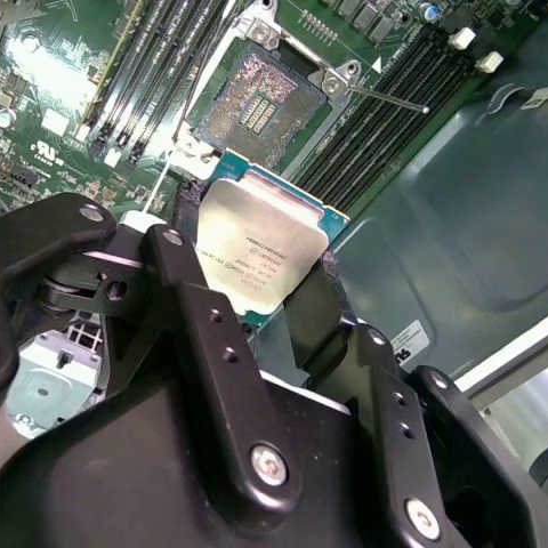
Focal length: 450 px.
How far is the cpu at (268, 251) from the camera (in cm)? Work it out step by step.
Physical size ≈ 4.3 cm
Edge pixels: (199, 208), (306, 275)
Size in the image = sqrt((306 - 199)^2 + (275 - 208)^2) = 126 px
Distance from the camera = focal length * physical size / size in the image = 450 * 4.3 / 126 = 15.4 cm
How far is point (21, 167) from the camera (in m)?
0.28
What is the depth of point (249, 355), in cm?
8.2
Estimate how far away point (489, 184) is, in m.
0.21
